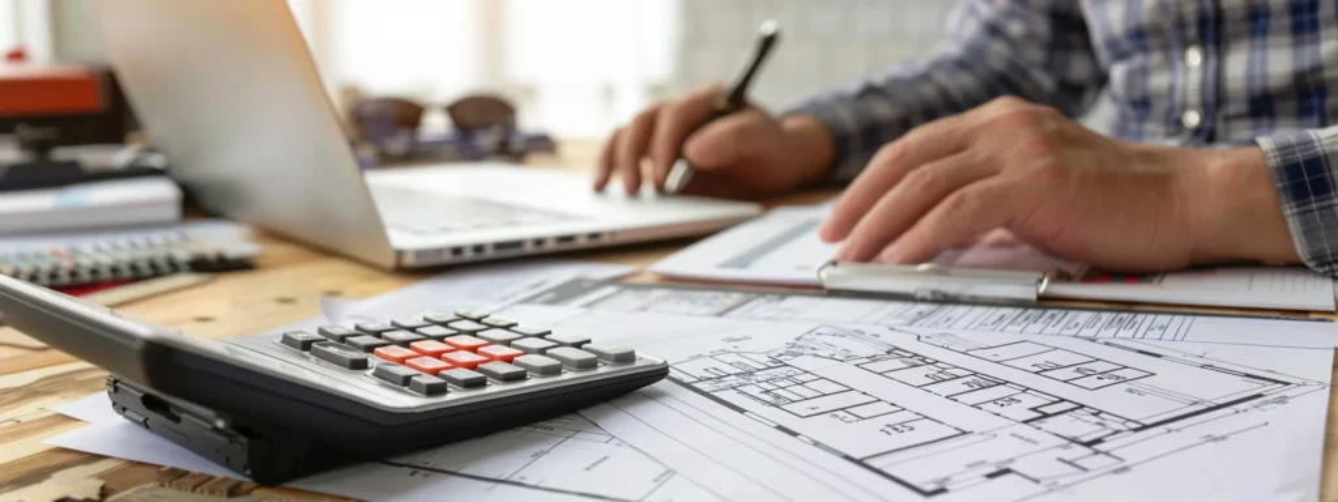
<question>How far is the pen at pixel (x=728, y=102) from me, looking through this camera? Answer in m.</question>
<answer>approx. 1.00 meters</answer>
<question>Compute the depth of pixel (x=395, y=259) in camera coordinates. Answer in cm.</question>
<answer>approx. 72 centimeters</answer>
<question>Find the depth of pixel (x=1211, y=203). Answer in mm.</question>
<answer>approx. 690 millimeters</answer>
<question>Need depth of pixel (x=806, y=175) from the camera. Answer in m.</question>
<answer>approx. 1.04 meters</answer>
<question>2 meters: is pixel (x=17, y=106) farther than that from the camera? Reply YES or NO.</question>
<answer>NO</answer>
